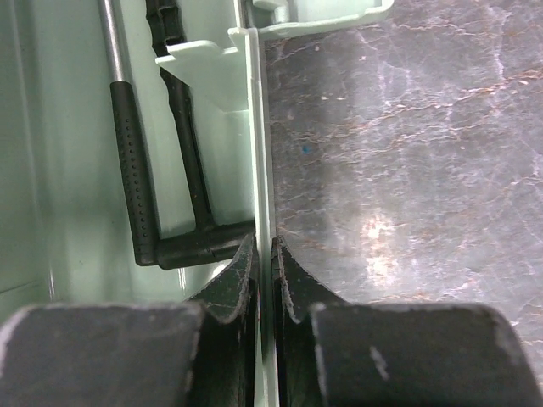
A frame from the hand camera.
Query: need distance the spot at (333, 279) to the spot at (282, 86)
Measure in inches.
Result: ~5.4 in
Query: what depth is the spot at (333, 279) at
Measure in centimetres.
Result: ~22.9 cm
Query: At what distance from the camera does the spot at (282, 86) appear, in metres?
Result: ~0.225 m
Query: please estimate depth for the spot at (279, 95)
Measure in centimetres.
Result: ~22.6 cm
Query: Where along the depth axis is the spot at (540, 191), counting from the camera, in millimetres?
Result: ~203 mm
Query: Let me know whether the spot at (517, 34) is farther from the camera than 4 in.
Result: Yes
